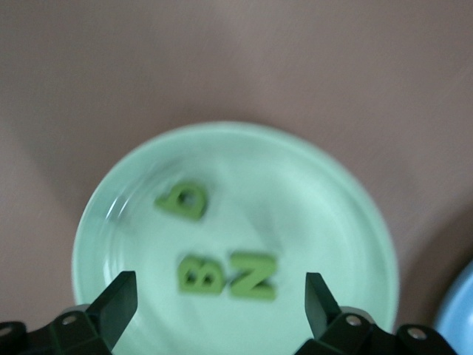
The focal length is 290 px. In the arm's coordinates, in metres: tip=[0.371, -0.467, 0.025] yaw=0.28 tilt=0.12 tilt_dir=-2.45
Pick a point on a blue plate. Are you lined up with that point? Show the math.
Blue plate: at (454, 325)
Where the gripper would land: (228, 267)
Gap right in the picture ≈ 0.137 m
Gap up in the picture ≈ -0.026 m
Picture right, in the arm's axes = (cos(yaw), sin(yaw)) = (cos(0.28), sin(0.28)) = (0.961, 0.276)
Picture up, in the arm's axes = (-sin(yaw), cos(yaw)) = (-0.276, 0.961)
Move = gap right × picture right + gap up × picture up = 0.137 × (0.961, 0.276) + (-0.026) × (-0.276, 0.961) = (0.139, 0.013) m
New position = tip + move = (0.371, -0.467) + (0.139, 0.013) = (0.510, -0.454) m
Distance to move = √(0.139² + 0.013²) = 0.140 m
Lined up (within 0.02 m)? 0.140 ≥ 0.02, so no
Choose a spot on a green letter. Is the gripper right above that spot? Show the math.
Green letter: at (256, 266)
Where the gripper would land: (228, 267)
Gap right in the picture ≈ 0.020 m
Gap up in the picture ≈ 0.006 m
Picture right, in the arm's axes = (cos(yaw), sin(yaw)) = (cos(0.28), sin(0.28)) = (0.961, 0.276)
Picture up, in the arm's axes = (-sin(yaw), cos(yaw)) = (-0.276, 0.961)
Move = gap right × picture right + gap up × picture up = 0.020 × (0.961, 0.276) + 0.006 × (-0.276, 0.961) = (0.018, 0.011) m
New position = tip + move = (0.371, -0.467) + (0.018, 0.011) = (0.389, -0.456) m
Distance to move = √(0.018² + 0.011²) = 0.021 m
Lined up (within 0.02 m)? 0.021 ≥ 0.02, so no
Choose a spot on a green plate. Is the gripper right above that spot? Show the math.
Green plate: at (283, 203)
Where the gripper would land: (228, 267)
Gap right in the picture ≈ 0.037 m
Gap up in the picture ≈ 0.045 m
Picture right, in the arm's axes = (cos(yaw), sin(yaw)) = (cos(0.28), sin(0.28)) = (0.961, 0.276)
Picture up, in the arm's axes = (-sin(yaw), cos(yaw)) = (-0.276, 0.961)
Move = gap right × picture right + gap up × picture up = 0.037 × (0.961, 0.276) + 0.045 × (-0.276, 0.961) = (0.023, 0.053) m
New position = tip + move = (0.371, -0.467) + (0.023, 0.053) = (0.394, -0.414) m
Distance to move = √(0.023² + 0.053²) = 0.058 m
Lined up (within 0.02 m)? 0.058 ≥ 0.02, so no
